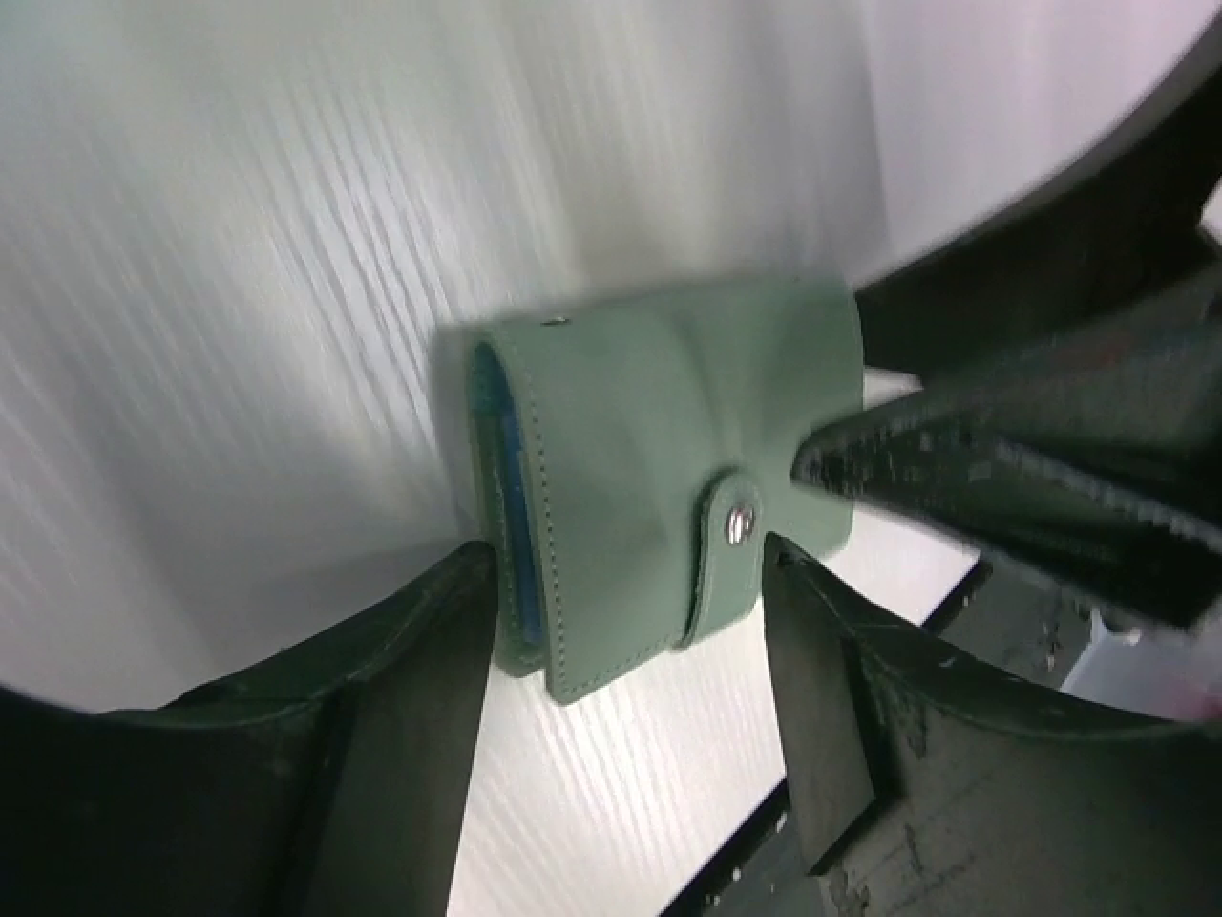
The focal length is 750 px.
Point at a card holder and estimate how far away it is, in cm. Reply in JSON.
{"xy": [650, 421], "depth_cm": 15.3}
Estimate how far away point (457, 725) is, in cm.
11.4
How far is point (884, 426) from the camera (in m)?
0.15
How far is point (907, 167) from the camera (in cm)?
22.3
